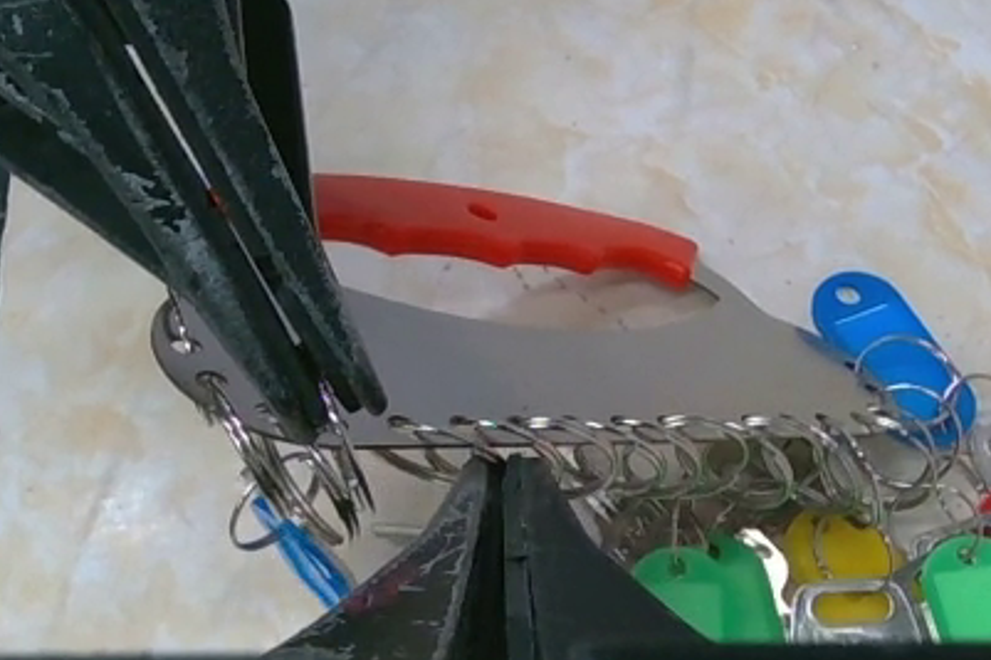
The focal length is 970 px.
Query: The red grip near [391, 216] is not as close as the blue-tagged key near [863, 317] to which side edge of the photo, left or right?
Result: Right.
Query: If the red grip were pushed toward the left edge of the photo, would it get horizontally farther from the blue-tagged key near [863, 317]?
Result: Yes.
